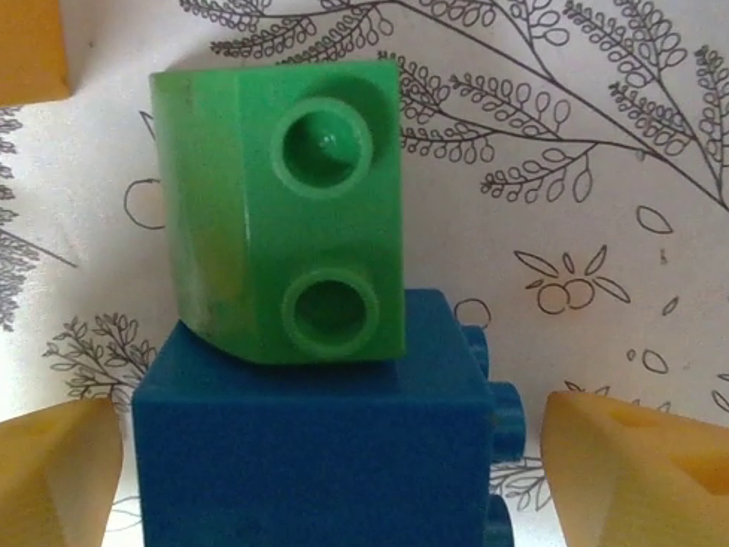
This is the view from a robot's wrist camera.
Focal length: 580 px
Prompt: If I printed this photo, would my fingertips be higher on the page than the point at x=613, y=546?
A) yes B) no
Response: A)

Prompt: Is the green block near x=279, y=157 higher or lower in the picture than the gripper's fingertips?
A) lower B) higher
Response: B)

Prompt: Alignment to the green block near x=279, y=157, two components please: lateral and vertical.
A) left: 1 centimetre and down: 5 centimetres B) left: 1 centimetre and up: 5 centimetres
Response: B)

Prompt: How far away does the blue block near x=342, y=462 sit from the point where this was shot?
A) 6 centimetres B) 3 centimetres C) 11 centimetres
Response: A)

